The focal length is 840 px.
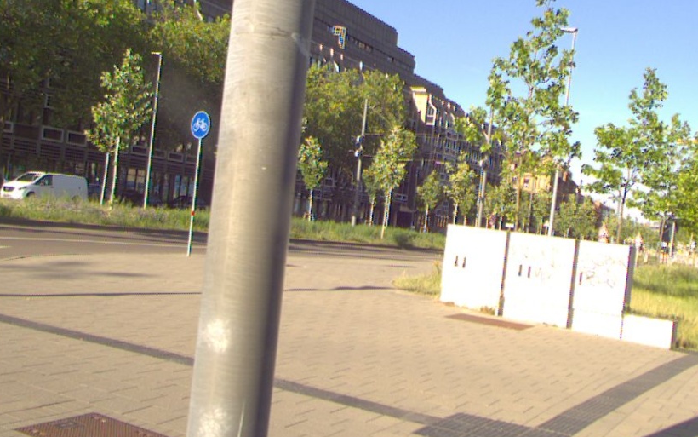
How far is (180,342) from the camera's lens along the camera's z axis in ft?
27.5

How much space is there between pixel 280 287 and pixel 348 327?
8.08 metres

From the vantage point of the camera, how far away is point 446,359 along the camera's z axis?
9.10 m

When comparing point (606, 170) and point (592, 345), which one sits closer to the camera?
point (592, 345)

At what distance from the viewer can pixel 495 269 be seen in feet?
46.8

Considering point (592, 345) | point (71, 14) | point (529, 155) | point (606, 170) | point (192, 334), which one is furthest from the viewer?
point (71, 14)

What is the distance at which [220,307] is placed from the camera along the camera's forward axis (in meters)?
11.4

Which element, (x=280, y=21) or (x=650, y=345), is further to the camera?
(x=650, y=345)

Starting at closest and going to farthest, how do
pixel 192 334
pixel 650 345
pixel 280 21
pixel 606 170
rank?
1. pixel 280 21
2. pixel 192 334
3. pixel 650 345
4. pixel 606 170

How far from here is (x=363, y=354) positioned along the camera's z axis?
8.77 m

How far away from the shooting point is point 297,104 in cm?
274

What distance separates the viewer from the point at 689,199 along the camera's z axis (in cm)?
4175

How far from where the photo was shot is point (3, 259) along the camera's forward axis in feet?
49.6

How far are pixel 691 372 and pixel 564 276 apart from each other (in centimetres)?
365

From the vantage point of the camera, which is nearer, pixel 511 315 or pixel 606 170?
pixel 511 315

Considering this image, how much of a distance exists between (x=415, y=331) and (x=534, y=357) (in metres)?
1.65

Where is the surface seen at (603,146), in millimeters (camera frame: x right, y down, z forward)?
(10093, -2738, 32818)

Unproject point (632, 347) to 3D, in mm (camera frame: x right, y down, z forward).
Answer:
(4192, 1831, 12205)

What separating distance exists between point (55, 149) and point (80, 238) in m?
51.7

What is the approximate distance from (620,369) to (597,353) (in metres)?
1.23

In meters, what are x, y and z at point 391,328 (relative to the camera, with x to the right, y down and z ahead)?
(0.56, 1.40, 11.06)

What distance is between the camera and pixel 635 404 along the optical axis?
771 cm

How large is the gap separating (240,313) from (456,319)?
3.70 meters
